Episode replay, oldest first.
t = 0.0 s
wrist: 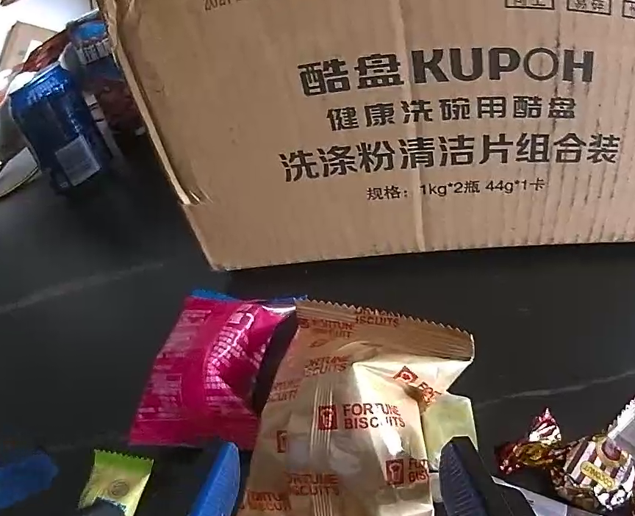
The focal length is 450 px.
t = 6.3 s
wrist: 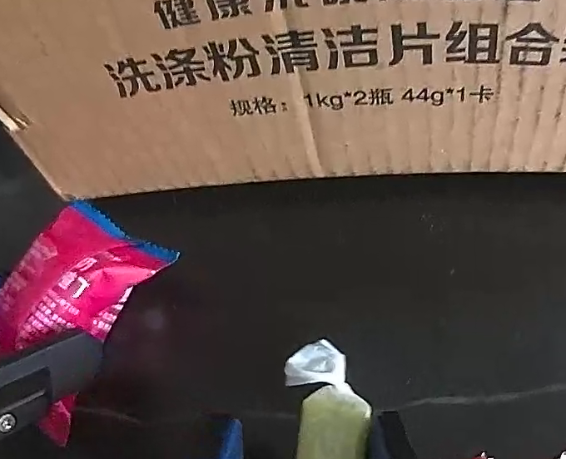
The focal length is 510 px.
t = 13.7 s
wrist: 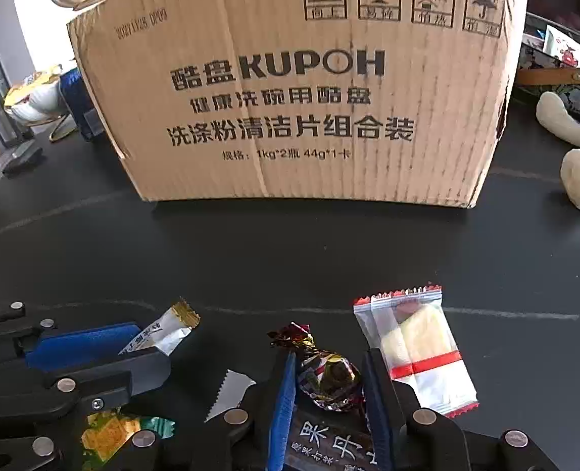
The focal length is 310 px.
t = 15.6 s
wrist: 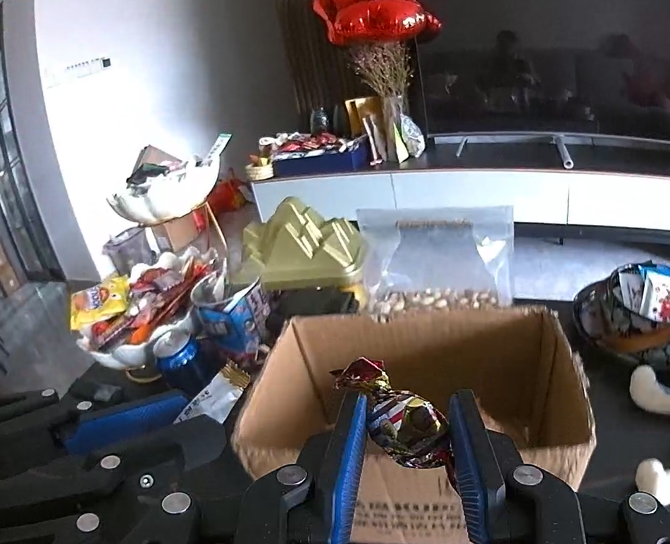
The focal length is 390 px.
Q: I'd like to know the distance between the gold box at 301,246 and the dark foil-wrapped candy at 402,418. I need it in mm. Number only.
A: 440
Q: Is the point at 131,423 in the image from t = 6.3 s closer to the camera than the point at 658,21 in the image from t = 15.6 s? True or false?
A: true
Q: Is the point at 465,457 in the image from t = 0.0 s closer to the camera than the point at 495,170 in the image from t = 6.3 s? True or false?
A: true
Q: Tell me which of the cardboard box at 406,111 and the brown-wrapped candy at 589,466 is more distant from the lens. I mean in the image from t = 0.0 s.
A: cardboard box
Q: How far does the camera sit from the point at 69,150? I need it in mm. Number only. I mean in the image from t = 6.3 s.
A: 164
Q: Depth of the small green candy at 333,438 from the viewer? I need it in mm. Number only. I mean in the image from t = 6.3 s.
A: 113
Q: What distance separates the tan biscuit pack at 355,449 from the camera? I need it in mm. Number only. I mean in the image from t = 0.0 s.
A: 113
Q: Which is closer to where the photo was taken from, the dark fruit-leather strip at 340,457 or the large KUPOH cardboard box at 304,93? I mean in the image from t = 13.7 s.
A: dark fruit-leather strip
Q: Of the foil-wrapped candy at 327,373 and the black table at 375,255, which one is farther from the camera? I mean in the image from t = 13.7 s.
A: black table
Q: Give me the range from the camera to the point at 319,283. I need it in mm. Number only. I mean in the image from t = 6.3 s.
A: 153
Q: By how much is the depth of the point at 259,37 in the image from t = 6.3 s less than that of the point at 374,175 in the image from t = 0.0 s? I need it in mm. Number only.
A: 52
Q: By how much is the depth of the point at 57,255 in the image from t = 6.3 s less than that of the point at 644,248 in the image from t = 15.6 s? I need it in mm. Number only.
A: 1063
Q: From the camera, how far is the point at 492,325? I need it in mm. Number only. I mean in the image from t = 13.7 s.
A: 125
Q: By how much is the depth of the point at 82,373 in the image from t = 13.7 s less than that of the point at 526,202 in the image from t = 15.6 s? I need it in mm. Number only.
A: 1147
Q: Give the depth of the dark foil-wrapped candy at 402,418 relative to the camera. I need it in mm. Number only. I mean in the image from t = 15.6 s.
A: 108
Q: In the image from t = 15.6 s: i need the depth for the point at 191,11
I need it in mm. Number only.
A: 2373
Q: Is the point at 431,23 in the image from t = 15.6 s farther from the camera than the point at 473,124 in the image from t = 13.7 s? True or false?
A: true
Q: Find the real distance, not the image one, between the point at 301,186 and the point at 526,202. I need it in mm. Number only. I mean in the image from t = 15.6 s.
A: 878
